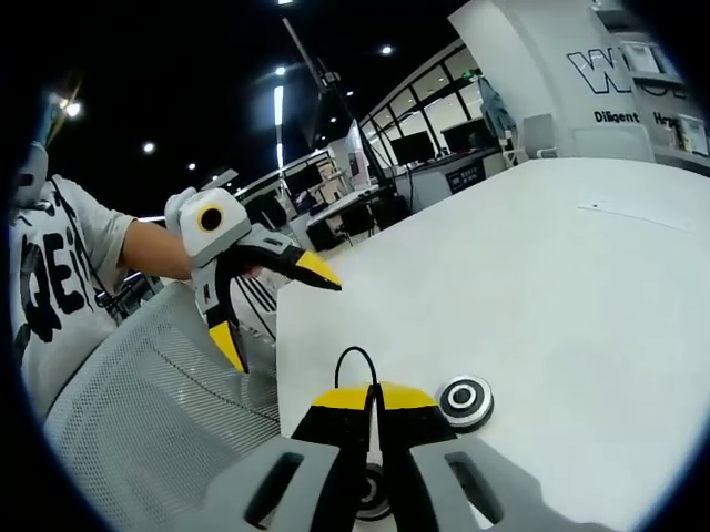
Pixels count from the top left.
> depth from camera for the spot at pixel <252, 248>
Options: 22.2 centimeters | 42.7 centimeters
22.2 centimeters
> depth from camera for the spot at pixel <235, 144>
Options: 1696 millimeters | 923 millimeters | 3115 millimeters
3115 millimeters
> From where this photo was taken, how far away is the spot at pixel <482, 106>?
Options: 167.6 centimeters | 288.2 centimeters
167.6 centimeters
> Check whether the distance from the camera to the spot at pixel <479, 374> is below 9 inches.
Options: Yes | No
Yes
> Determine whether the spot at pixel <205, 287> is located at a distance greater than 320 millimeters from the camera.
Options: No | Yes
No
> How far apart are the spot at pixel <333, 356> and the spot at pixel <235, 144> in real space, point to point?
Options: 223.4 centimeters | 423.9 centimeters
423.9 centimeters
